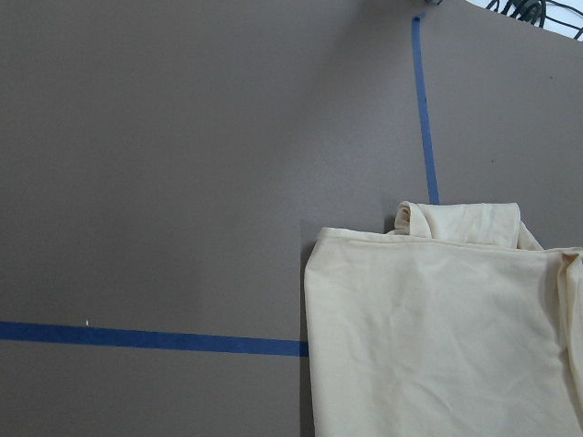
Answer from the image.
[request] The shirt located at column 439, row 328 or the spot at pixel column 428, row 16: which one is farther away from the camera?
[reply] spot at pixel column 428, row 16
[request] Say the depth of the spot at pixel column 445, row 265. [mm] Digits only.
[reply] 348
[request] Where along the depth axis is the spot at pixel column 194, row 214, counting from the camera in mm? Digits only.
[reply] 300
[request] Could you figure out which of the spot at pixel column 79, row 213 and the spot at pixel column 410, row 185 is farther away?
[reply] spot at pixel column 410, row 185
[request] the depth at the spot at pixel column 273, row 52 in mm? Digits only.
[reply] 376
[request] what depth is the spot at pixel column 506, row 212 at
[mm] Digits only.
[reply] 380
